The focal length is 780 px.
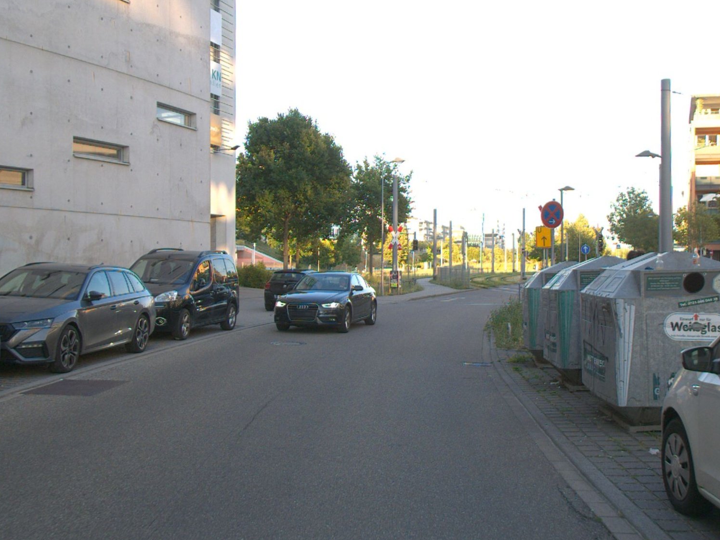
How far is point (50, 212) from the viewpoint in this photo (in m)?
20.7

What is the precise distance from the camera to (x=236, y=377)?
10.7 m

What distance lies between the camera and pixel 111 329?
12211mm

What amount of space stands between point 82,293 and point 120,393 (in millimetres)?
2880

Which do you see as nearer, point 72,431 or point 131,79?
point 72,431

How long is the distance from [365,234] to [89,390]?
54.5 meters

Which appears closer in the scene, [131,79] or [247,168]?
[131,79]

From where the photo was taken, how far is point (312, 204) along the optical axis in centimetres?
5047

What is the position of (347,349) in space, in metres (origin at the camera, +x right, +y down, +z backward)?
(-0.24, 1.44, -14.79)

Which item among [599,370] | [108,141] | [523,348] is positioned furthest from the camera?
[108,141]

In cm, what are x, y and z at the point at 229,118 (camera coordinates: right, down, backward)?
(-667, -735, -3968)

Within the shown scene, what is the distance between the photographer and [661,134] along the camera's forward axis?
22386mm

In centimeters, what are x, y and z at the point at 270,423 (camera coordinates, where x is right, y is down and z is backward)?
(-85, 141, -751)

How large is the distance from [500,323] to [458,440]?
40.9 ft

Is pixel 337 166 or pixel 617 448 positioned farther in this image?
pixel 337 166

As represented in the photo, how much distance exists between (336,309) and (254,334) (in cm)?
229

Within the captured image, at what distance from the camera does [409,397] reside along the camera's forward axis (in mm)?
9220

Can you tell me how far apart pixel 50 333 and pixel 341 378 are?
157 inches

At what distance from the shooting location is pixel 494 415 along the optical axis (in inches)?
321

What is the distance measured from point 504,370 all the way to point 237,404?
5.10m

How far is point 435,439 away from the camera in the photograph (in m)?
6.96

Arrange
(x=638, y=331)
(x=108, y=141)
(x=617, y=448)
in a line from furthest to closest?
(x=108, y=141) → (x=638, y=331) → (x=617, y=448)

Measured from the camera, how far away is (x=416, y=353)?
1441 cm
